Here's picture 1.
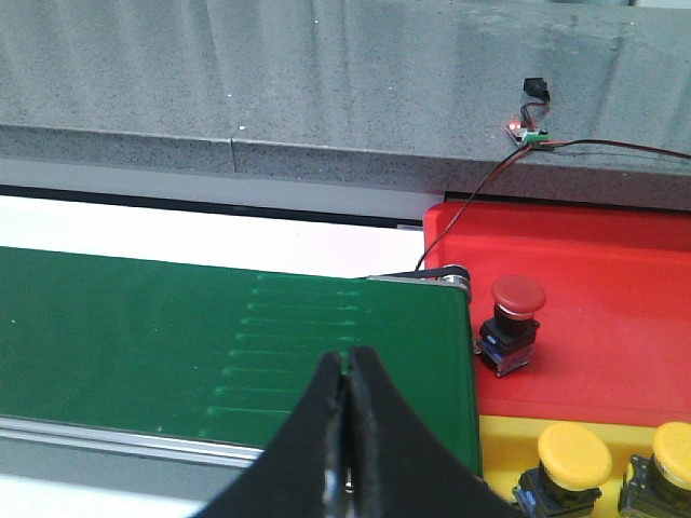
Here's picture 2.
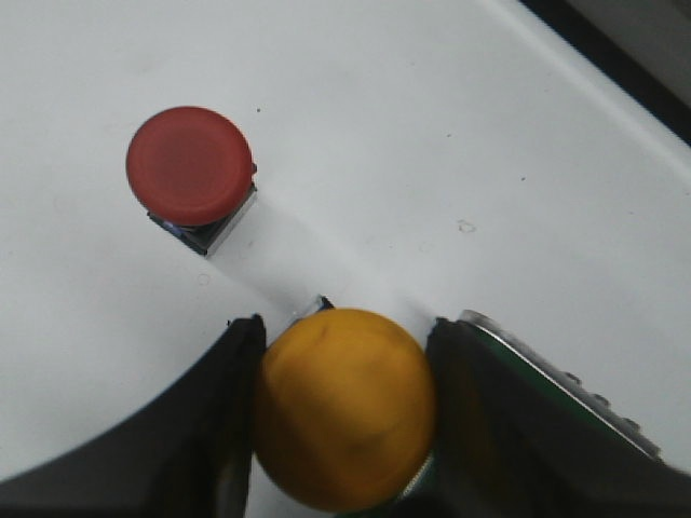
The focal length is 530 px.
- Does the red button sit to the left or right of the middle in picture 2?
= left
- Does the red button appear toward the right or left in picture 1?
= right
